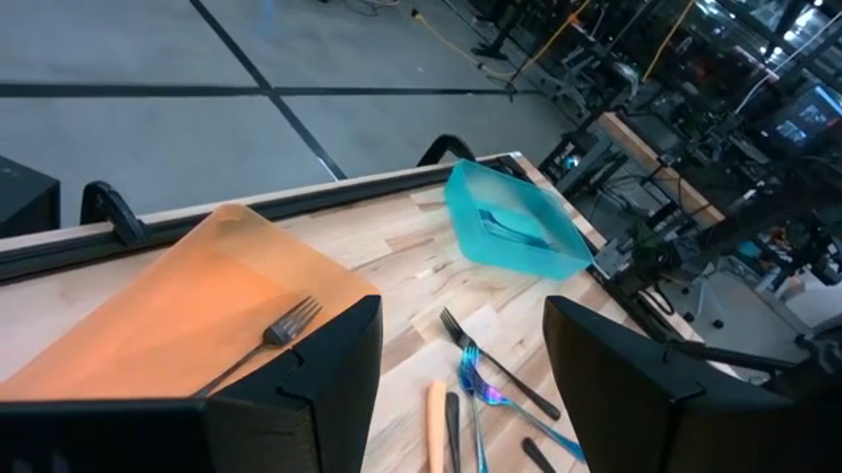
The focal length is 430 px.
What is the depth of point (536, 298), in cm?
67.9
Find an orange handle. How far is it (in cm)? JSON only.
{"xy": [437, 393], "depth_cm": 45.7}
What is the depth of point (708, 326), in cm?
293.1
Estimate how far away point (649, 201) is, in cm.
297.6
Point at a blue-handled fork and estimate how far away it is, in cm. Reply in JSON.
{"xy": [487, 392], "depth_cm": 50.0}
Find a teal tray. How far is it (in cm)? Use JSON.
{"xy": [519, 214], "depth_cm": 82.2}
